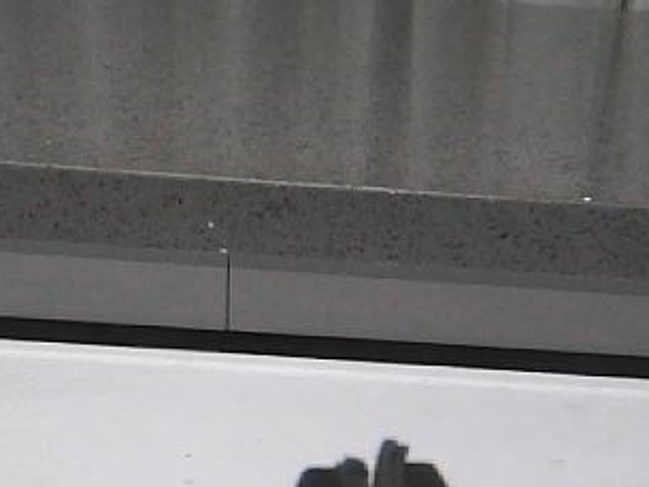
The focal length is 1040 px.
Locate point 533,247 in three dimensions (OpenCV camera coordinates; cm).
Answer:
(10.4, 0.2, 51.5)

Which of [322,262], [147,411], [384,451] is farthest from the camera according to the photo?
[322,262]

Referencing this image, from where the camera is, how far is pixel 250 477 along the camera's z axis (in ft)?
1.47

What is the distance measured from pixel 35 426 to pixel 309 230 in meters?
0.16

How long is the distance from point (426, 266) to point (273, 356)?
0.10m

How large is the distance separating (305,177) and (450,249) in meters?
0.08

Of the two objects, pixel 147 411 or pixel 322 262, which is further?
pixel 322 262

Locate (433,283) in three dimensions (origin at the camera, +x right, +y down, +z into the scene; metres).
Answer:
(0.056, 0.021, 0.534)

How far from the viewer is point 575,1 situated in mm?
1036

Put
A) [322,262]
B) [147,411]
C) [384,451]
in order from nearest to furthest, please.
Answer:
1. [384,451]
2. [147,411]
3. [322,262]

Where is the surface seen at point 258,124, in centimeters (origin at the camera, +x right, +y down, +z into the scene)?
(-3.7, -6.8, 59.9)

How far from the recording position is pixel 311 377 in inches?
20.92

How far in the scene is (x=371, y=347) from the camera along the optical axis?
1.823 ft

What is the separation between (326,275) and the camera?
534 millimetres

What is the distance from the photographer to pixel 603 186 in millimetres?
528

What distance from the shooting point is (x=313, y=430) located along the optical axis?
485 millimetres

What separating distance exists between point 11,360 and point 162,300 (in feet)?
0.27

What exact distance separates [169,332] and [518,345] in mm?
186

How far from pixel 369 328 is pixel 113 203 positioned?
0.477ft

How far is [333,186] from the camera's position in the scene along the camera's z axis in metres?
0.51

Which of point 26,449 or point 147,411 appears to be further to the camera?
point 147,411

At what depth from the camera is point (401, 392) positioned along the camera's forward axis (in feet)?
1.71

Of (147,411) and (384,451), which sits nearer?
(384,451)
